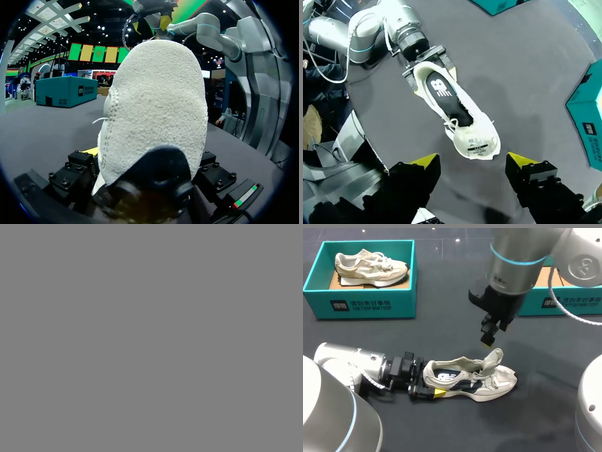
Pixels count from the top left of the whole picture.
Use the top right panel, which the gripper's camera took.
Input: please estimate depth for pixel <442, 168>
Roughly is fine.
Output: Along the camera's viewing axis, pixel <442, 168> is 36 centimetres out.
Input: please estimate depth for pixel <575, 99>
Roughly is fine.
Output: Along the camera's viewing axis, pixel <575, 99> is 27 centimetres out.
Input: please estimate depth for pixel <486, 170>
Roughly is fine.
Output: Along the camera's viewing axis, pixel <486, 170> is 35 centimetres out.
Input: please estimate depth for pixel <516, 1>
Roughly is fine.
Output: Along the camera's viewing axis, pixel <516, 1> is 30 centimetres out.
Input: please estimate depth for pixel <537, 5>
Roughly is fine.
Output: Along the camera's viewing axis, pixel <537, 5> is 32 centimetres out.
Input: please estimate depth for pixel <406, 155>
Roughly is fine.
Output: Along the camera's viewing axis, pixel <406, 155> is 38 centimetres out.
